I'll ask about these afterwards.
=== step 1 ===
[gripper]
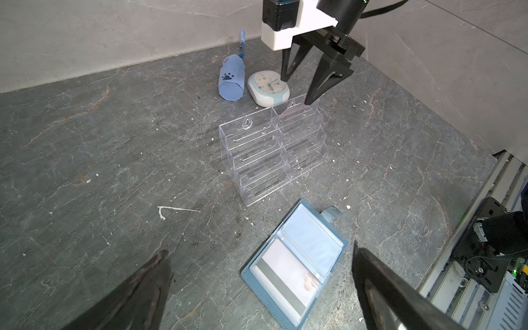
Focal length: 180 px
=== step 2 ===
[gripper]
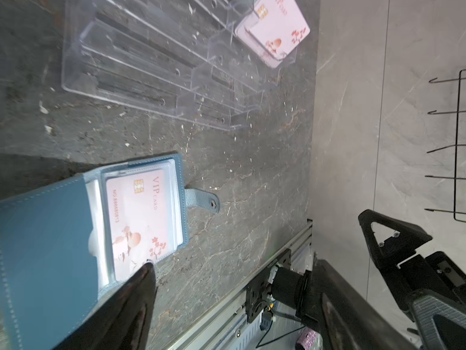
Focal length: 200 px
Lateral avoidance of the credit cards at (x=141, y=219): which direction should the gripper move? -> Right
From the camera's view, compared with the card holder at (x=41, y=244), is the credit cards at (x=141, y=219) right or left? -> Right
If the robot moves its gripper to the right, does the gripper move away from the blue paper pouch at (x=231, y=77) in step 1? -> Yes
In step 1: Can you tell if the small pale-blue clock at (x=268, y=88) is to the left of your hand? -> No
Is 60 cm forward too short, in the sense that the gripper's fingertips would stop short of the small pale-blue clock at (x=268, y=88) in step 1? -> No
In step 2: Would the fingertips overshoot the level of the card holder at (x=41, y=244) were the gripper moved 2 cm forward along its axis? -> No
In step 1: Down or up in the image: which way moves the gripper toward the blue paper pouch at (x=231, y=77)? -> Up
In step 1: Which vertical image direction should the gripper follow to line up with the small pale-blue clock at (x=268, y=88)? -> Up
